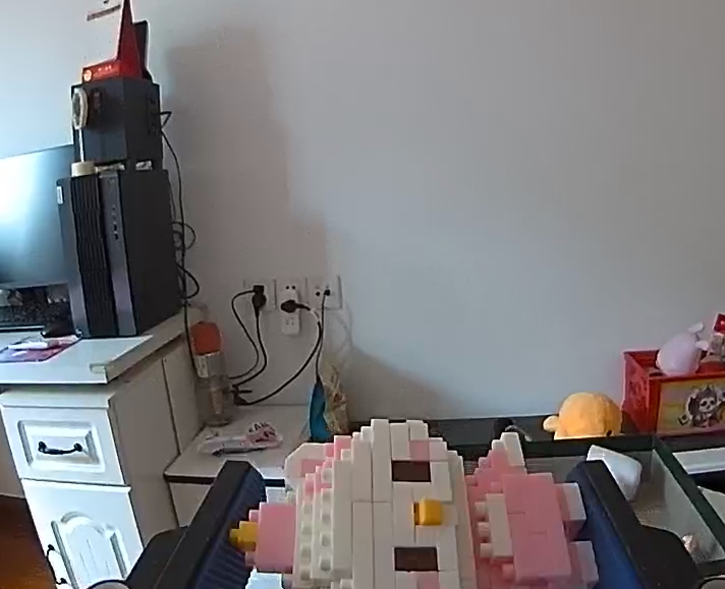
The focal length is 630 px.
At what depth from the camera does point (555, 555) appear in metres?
0.09

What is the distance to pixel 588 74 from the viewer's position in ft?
4.69

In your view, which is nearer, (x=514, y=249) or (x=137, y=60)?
(x=137, y=60)

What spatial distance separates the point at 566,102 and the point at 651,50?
278mm

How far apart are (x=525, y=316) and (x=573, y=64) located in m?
0.65

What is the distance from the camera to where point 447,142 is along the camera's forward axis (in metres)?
1.50

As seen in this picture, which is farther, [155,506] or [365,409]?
[365,409]

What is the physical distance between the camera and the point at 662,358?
1391 mm

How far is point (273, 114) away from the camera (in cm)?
153.4

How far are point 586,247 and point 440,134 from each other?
0.46 m

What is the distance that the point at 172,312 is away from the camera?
1.51m

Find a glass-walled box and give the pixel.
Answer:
(679,508)

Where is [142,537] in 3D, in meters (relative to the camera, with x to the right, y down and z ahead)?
(-0.466, 0.500, 1.182)

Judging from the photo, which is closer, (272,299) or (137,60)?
(137,60)

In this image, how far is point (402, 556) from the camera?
0.08 metres

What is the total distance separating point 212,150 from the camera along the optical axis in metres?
1.56

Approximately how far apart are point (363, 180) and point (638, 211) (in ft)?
2.30

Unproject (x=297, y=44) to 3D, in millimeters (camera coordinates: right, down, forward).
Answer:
(-171, -635, 1502)
